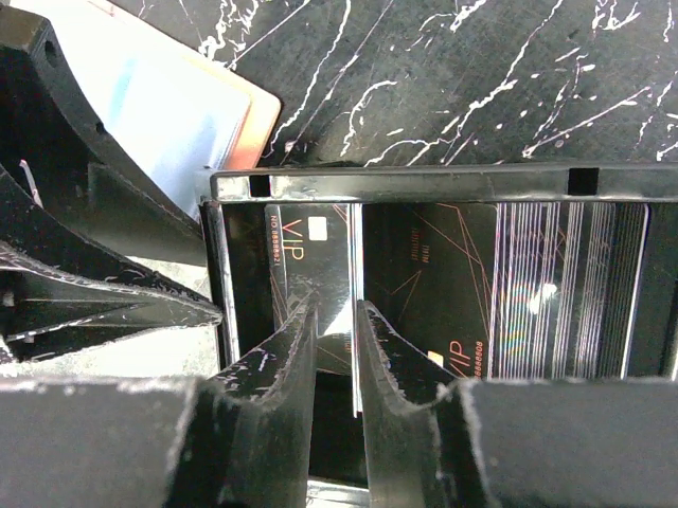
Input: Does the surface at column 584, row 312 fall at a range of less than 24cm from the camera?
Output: yes
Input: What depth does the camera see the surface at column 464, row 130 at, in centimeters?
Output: 18cm
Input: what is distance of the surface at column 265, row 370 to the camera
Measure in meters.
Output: 0.09m
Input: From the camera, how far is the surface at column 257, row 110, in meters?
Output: 0.20m
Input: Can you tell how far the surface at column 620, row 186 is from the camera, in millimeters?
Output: 98mm
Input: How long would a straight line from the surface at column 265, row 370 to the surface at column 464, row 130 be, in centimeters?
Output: 14cm
